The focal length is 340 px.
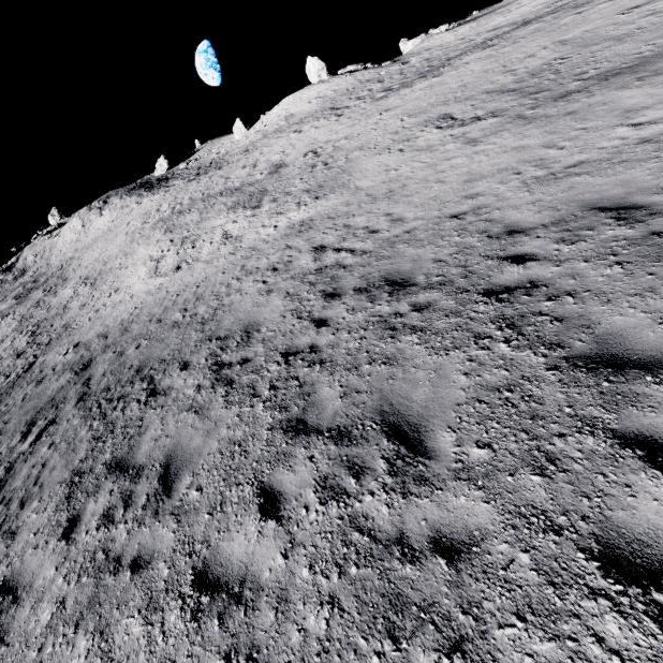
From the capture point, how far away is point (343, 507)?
3.95m

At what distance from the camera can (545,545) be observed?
2878mm

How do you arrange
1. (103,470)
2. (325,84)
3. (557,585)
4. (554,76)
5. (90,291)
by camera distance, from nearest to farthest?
(557,585) < (103,470) < (554,76) < (90,291) < (325,84)

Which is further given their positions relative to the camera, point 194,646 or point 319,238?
point 319,238

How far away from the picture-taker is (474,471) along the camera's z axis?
361 centimetres

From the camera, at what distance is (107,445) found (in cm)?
763

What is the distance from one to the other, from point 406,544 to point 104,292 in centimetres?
2569

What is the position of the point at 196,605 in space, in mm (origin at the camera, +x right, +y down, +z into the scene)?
(-1486, 3021, 3829)

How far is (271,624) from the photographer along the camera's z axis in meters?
3.34

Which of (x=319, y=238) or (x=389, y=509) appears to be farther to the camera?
(x=319, y=238)

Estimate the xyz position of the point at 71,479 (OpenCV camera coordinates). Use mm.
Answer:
(-5419, 3063, 7180)

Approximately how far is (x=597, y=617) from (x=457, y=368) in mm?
2832

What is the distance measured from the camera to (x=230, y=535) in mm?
4353

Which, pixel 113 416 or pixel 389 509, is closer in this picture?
pixel 389 509

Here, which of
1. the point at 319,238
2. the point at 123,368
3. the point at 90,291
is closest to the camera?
the point at 123,368

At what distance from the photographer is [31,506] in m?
6.99

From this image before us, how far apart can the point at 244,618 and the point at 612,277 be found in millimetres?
6286

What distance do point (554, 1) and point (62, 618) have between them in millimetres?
39391

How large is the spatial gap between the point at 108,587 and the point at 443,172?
13.5 metres

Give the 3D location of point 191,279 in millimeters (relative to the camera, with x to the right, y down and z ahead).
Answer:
(-6808, -2555, 16649)

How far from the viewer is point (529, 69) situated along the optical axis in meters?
15.9

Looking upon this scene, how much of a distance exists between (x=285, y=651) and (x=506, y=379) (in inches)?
145

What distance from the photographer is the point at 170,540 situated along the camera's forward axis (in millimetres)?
4725
